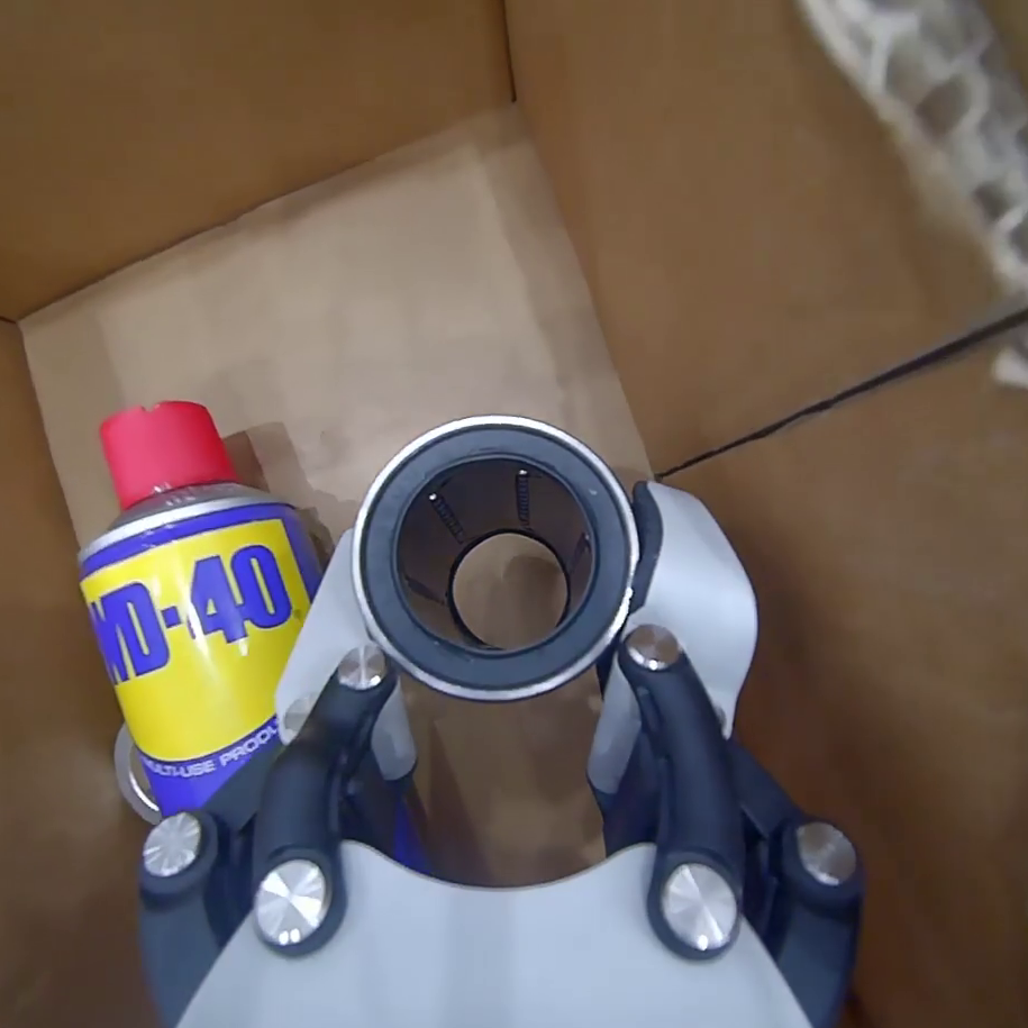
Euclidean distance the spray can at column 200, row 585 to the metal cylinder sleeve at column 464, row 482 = 83 millimetres.
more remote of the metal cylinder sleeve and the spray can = The spray can.
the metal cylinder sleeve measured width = 48 millimetres.
